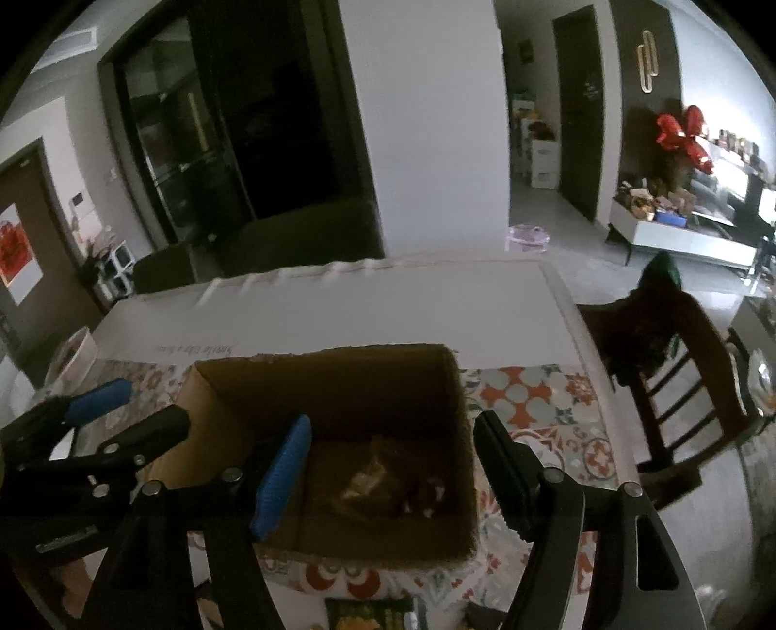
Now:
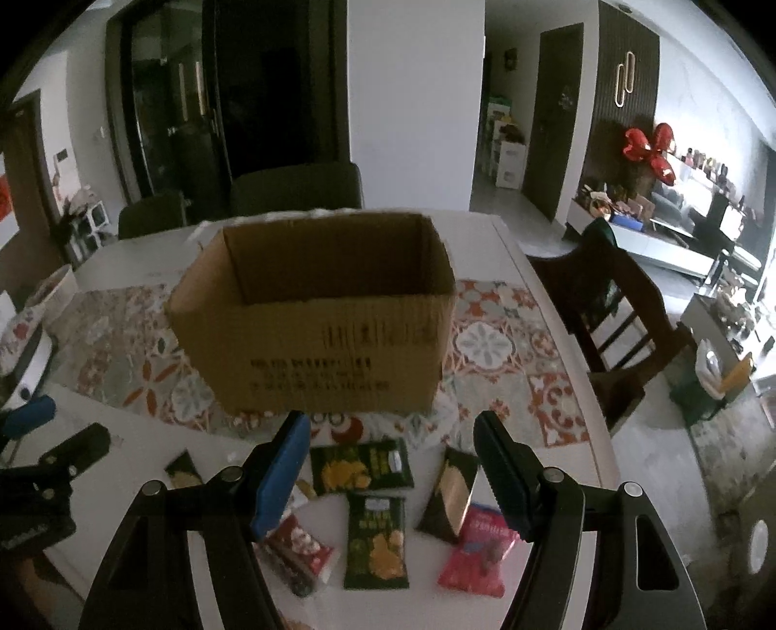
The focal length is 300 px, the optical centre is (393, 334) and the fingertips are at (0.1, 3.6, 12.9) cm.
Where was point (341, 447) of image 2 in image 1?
[356, 602]
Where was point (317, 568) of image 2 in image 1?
out of view
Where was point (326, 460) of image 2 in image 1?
[341, 615]
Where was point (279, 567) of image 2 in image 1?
out of view
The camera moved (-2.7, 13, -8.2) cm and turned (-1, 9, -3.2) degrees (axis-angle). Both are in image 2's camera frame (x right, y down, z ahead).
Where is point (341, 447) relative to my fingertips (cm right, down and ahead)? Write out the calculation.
Same point in image 1: (356, 602)
Lens distortion: too large to triangulate
Depth ≈ 26.2 cm
Right of the camera ≈ -4.8 cm
Down from the camera ≈ 10.5 cm
From the fingertips = (right, down, depth) − fingertips = (-4.8, 10.5, 26.2) − (0.1, 3.6, 12.9) = (-4.9, 6.9, 13.3) cm
Between the fingers? no
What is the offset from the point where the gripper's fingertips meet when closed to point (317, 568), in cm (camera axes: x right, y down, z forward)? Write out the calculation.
Same point in image 1: out of view, so can't triangulate
Depth ≈ 17.8 cm
Right of the camera ≈ -6.0 cm
Down from the camera ≈ 18.6 cm
From the fingertips = (right, down, depth) − fingertips = (-6.0, 18.6, 17.8) − (0.1, 3.6, 12.9) = (-6.1, 15.0, 4.9) cm
Between the fingers? no
